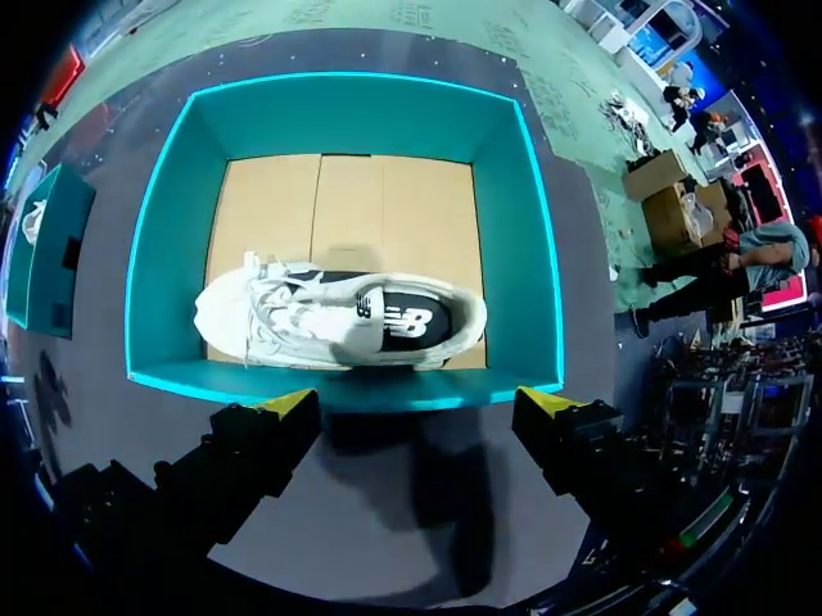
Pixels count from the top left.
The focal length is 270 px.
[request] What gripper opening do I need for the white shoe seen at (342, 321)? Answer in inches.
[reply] 3.1 inches.
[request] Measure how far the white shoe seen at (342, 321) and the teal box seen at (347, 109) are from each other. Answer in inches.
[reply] 9.0 inches.
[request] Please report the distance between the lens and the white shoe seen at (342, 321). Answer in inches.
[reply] 8.3 inches.
